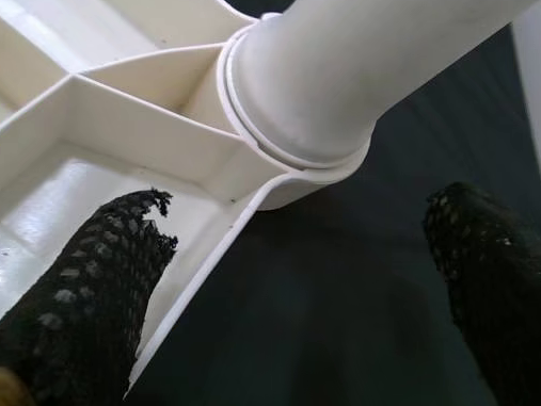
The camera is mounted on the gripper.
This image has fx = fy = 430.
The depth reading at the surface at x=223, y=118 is 5.7 inches.
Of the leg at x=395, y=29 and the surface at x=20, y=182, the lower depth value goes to the leg at x=395, y=29.
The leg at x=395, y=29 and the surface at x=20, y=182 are 4.9 inches apart.
